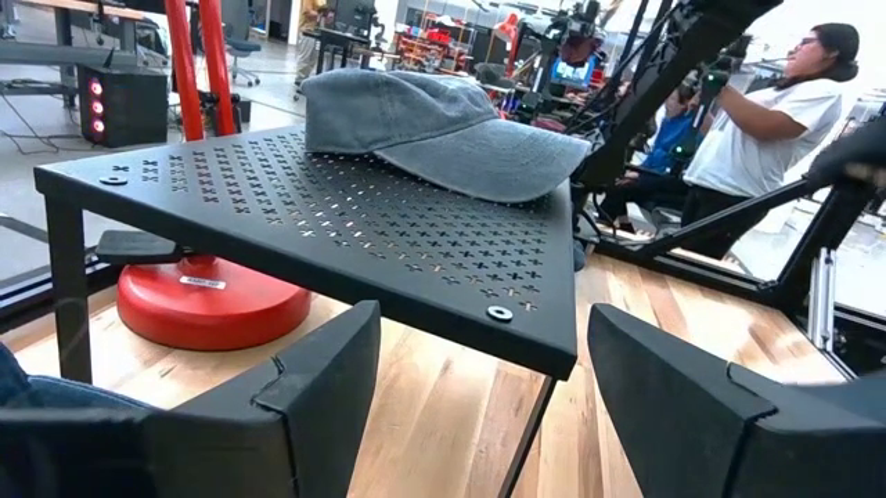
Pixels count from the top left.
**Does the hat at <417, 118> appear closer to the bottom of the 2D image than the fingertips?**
no

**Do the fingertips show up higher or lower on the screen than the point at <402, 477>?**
higher

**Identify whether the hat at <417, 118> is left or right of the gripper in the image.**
left

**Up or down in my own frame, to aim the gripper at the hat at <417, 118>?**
up

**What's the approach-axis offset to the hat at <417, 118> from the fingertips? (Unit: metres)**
0.221

